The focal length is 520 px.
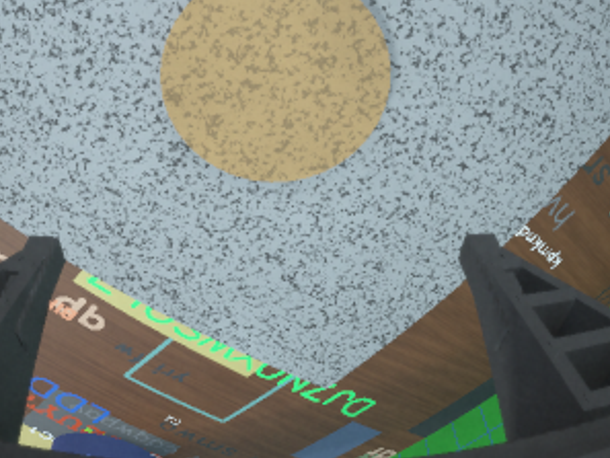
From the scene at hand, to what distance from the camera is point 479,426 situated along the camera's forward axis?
60.6 centimetres

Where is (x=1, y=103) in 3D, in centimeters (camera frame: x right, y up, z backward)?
(-13.0, 4.8, -19.1)

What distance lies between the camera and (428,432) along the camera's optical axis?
0.371 meters

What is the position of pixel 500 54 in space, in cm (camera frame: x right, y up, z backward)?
(8.2, 6.8, -19.6)

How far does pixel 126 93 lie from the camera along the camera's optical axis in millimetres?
194

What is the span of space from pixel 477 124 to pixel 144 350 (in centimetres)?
21.6

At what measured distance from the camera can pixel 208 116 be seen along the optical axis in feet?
0.650

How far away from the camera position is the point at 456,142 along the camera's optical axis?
21.9cm

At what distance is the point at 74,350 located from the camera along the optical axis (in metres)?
0.292

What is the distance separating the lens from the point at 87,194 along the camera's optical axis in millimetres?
221

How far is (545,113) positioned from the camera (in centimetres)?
21.4

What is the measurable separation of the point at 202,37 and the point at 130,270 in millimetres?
126
